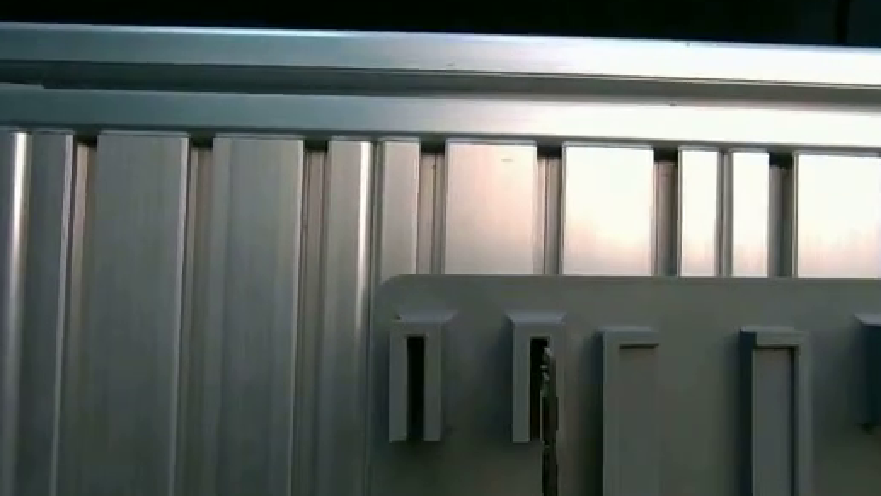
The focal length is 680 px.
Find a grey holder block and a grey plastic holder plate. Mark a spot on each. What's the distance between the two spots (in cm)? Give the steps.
Grey holder block: at (776, 369), depth ≈ 21.3 cm
Grey plastic holder plate: at (730, 478), depth ≈ 22.0 cm
Gap across the image ≈ 3.8 cm
Depth gap = 22.0 - 21.3 = 0.7 cm
Straight-line distance = √(gap across the image² + depth gap²) = √(3.8² + 0.7²) = 3.9 cm
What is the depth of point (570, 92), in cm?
23.1
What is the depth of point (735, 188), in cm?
23.1
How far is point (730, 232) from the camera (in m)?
0.230
